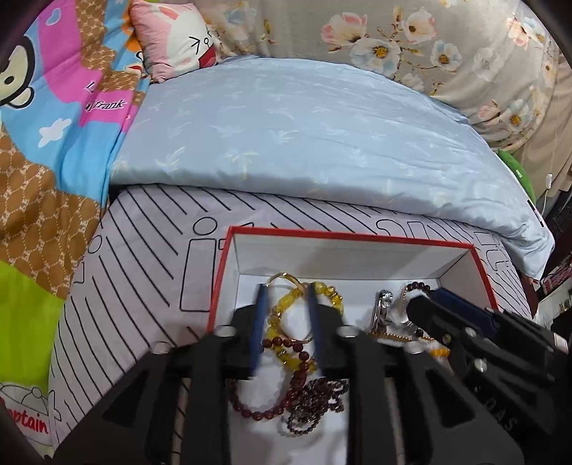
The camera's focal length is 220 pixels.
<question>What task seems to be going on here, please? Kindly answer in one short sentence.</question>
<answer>The gripper seems to be reaching for jewellery in a box.</answer>
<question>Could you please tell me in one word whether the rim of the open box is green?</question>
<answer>Red</answer>
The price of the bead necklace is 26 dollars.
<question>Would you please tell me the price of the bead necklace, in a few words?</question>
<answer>26 dollars</answer>
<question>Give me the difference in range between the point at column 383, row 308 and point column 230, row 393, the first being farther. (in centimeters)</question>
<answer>5.3</answer>
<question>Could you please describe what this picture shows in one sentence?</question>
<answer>A black gripper is held over an open white box with a red rim that contains beaded jewellery, on a striped surface with patterned bedding and fabrics around it.</answer>
